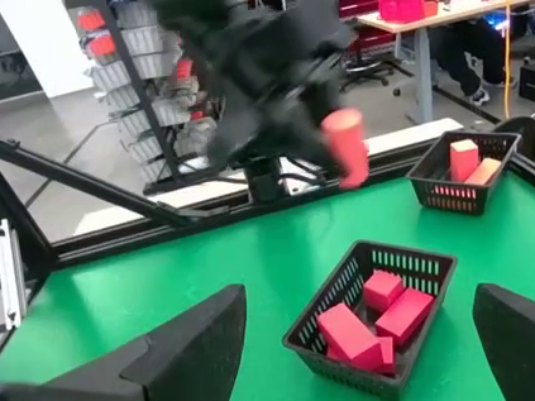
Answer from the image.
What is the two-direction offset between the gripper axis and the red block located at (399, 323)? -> Right: 6 centimeters / down: 16 centimeters.
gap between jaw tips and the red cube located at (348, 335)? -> 25 centimeters.
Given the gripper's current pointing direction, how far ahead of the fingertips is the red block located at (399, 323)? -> 24 centimeters.
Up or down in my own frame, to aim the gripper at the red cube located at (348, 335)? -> Down.
